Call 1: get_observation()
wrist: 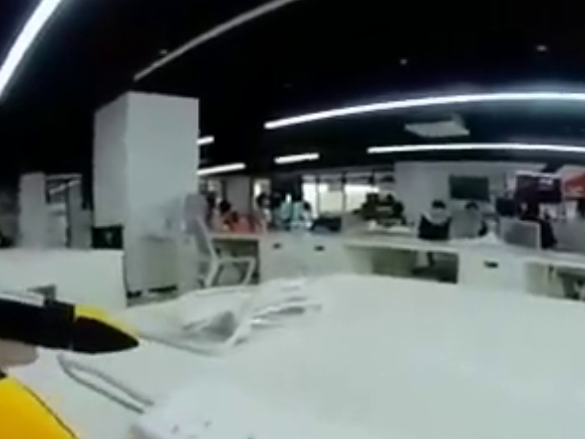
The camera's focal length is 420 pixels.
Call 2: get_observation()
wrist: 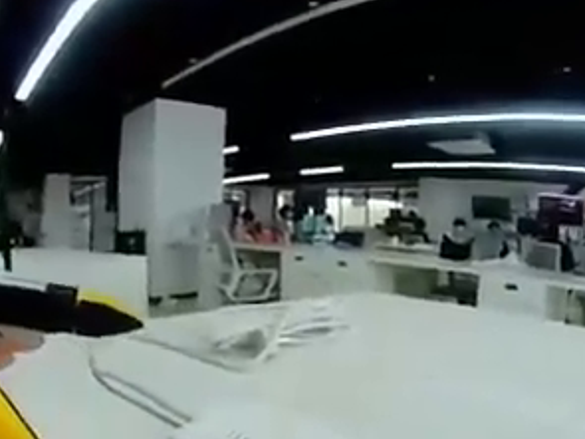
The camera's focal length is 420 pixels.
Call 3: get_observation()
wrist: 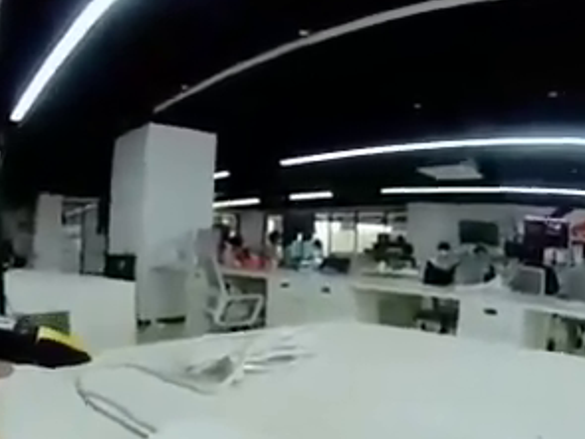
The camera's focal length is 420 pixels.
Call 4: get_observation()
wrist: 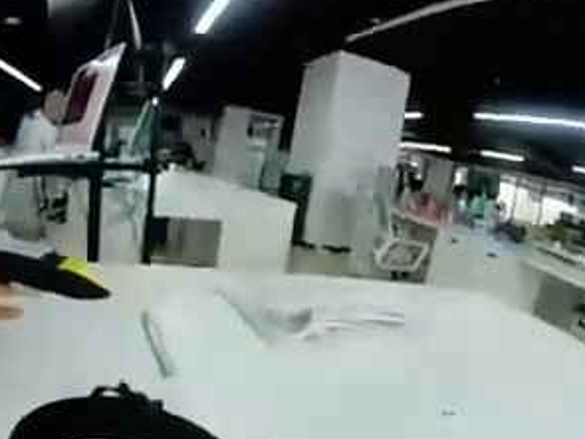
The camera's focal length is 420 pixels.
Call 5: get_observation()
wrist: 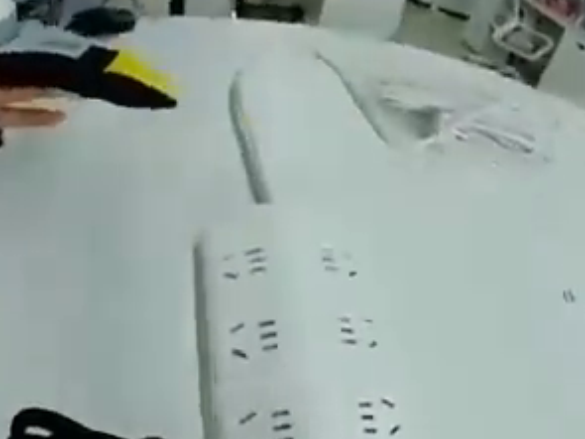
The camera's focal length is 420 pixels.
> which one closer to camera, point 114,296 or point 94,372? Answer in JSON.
{"answer": "point 94,372"}
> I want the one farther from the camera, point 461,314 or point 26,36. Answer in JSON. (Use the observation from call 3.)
{"answer": "point 26,36"}
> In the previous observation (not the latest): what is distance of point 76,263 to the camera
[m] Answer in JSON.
{"answer_m": 0.31}
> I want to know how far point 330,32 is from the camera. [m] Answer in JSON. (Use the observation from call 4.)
{"answer_m": 4.53}
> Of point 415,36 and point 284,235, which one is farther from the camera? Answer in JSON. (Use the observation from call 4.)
{"answer": "point 415,36"}
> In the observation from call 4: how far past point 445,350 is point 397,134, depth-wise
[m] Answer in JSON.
{"answer_m": 4.29}
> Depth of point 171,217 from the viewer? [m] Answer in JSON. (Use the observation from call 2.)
{"answer_m": 4.52}
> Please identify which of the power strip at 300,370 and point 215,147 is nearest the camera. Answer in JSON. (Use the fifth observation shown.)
{"answer": "power strip at 300,370"}
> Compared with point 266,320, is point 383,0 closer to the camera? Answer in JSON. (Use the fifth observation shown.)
{"answer": false}
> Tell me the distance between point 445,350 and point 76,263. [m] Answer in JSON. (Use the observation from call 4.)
{"answer_m": 0.46}
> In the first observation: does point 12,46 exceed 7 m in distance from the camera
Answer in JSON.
{"answer": false}
